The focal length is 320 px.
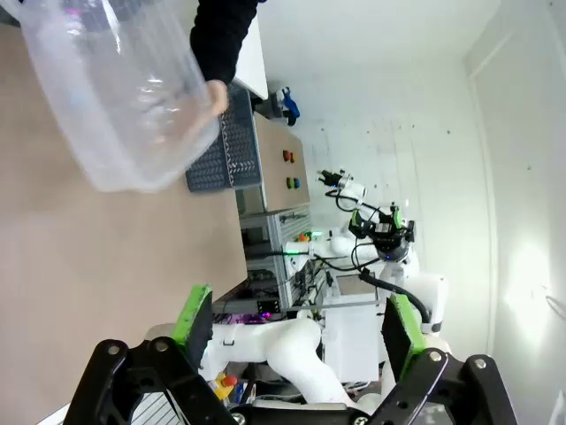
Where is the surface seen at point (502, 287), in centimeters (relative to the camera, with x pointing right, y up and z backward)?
(220.6, -70.3, -263.7)

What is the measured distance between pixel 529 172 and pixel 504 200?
525 mm

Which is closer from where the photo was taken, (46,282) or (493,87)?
(46,282)

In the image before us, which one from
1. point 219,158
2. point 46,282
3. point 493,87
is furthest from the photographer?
point 493,87

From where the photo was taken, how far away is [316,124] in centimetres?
321.0

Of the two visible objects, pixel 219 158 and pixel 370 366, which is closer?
pixel 219 158

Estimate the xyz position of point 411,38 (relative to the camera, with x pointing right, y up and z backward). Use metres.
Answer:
(1.165, 1.616, -2.429)

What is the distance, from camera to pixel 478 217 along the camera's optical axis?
2.825 metres

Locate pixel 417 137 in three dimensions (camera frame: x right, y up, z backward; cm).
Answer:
(134.2, 79.0, -293.5)

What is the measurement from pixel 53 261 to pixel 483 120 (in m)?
3.384

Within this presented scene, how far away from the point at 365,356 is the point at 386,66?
2721mm

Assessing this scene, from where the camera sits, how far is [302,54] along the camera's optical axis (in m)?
2.784

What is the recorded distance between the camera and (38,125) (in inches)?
15.37

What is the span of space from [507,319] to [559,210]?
4.561ft

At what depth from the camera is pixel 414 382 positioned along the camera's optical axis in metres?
0.080

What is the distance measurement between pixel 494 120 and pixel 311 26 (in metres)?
1.857

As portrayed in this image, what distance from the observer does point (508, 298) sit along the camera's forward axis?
2509mm

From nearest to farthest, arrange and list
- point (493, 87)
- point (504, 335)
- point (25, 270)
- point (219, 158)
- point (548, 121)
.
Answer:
1. point (25, 270)
2. point (219, 158)
3. point (548, 121)
4. point (493, 87)
5. point (504, 335)

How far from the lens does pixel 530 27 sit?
4.907 feet

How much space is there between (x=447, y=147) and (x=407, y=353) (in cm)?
327.1

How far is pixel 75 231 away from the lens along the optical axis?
1.502 ft

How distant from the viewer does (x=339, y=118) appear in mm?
3138

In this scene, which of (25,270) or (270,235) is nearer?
(25,270)
